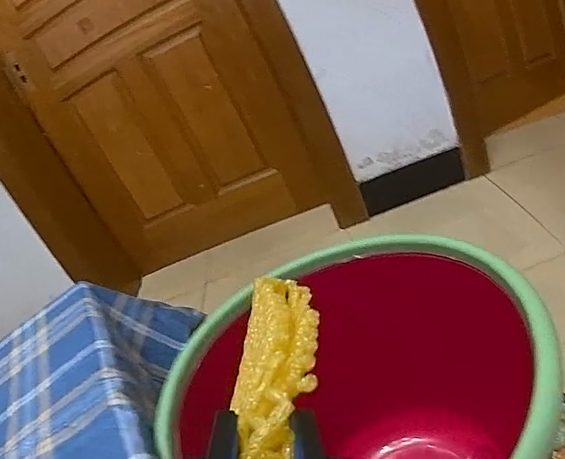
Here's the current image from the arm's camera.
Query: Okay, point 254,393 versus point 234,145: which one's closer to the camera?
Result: Point 254,393.
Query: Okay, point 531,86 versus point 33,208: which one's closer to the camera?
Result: Point 33,208.
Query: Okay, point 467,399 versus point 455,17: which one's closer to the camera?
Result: Point 467,399.
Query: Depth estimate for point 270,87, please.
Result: 4.6 feet.
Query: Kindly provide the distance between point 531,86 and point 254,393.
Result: 6.2 feet.
